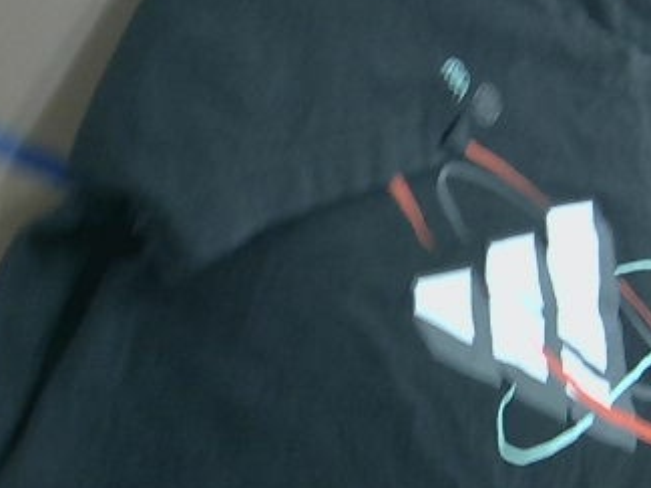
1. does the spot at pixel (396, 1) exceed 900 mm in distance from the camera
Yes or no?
No.
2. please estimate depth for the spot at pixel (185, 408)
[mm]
316
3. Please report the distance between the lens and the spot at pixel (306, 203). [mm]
360
